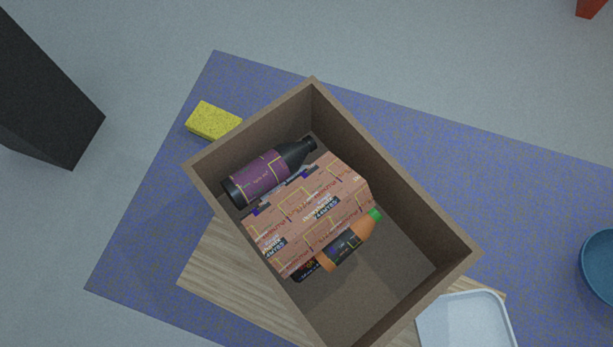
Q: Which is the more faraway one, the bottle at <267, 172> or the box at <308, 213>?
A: the bottle
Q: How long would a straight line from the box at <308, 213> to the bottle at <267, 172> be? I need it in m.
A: approximately 0.13 metres
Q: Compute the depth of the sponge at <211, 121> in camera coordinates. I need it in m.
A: approximately 0.78 metres
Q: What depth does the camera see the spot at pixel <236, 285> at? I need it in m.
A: approximately 0.69 metres
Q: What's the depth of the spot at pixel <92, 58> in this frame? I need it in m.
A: approximately 1.97 metres
